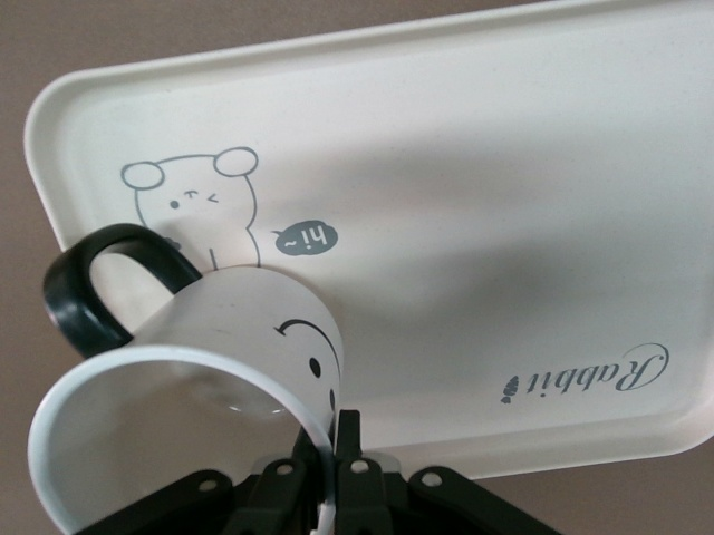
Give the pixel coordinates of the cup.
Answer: (241, 333)
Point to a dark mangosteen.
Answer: Not in view
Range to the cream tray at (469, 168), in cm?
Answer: 18.9
